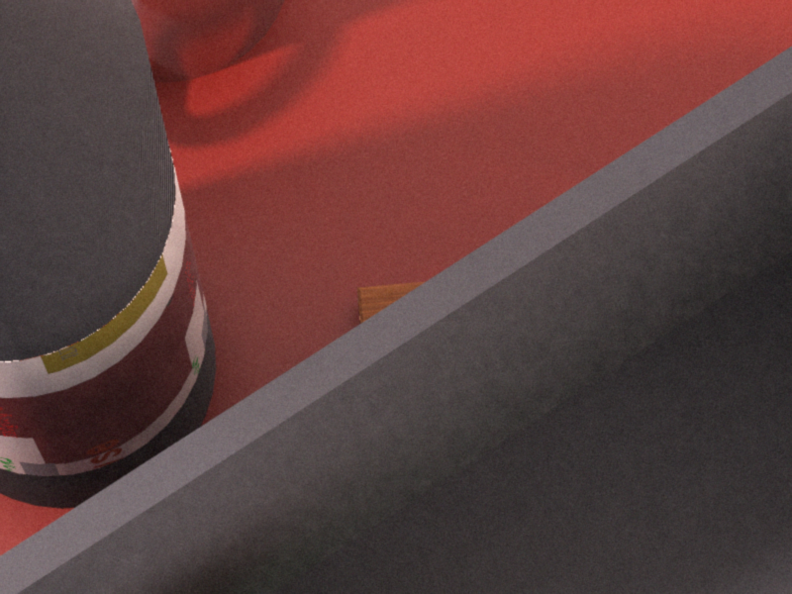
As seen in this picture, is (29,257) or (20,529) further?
(20,529)

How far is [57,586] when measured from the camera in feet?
2.300

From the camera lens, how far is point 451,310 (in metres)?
0.704

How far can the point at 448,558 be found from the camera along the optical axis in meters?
0.856

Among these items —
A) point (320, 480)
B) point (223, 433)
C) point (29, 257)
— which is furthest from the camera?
point (320, 480)

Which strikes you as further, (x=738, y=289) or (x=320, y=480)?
(x=738, y=289)

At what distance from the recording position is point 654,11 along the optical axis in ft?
2.990

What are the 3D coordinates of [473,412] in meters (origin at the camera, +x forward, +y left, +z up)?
(0.811, -0.022, -0.032)

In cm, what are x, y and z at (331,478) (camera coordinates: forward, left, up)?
(77.6, 1.7, -4.8)

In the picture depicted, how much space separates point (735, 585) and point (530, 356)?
110 millimetres

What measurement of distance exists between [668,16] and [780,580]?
0.597ft

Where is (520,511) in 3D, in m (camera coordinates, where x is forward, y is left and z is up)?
(0.861, -0.037, -0.063)

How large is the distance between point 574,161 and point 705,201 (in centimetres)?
13.6

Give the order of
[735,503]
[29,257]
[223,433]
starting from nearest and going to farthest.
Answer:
[29,257] → [223,433] → [735,503]

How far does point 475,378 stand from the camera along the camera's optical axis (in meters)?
0.778

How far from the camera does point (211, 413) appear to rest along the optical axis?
87.3 centimetres

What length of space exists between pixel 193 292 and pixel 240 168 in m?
0.111

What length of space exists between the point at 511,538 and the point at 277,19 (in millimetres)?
181

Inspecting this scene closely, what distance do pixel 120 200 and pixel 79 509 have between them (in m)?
0.078

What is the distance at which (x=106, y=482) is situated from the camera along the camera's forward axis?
0.844 m

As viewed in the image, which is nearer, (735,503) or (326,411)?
(326,411)

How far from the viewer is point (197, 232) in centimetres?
89.1

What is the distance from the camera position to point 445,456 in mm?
837
